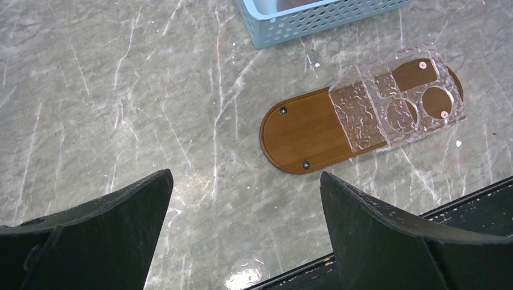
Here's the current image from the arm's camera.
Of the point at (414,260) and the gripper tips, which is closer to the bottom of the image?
the point at (414,260)
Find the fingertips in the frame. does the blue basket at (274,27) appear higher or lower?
higher
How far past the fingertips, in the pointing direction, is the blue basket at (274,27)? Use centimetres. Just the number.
24.8
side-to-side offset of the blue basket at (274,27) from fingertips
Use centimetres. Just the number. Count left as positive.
-2.8
